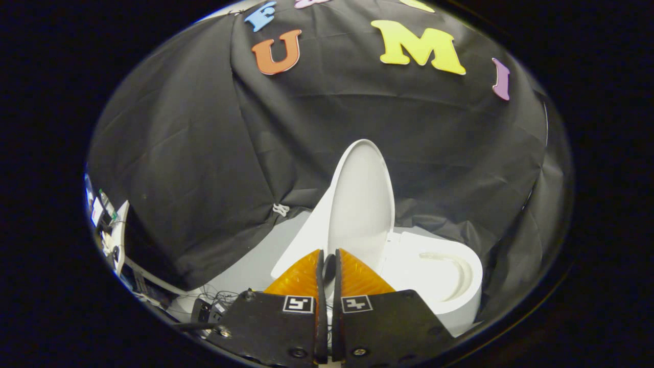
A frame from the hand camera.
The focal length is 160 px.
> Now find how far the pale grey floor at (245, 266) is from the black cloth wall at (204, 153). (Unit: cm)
approx. 34.3 cm
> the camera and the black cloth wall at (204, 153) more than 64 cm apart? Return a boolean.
false
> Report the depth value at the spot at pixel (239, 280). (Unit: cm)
approx. 27.5 cm
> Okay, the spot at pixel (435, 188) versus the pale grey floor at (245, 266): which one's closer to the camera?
the pale grey floor at (245, 266)
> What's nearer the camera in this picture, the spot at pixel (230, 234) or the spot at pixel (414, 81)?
the spot at pixel (414, 81)
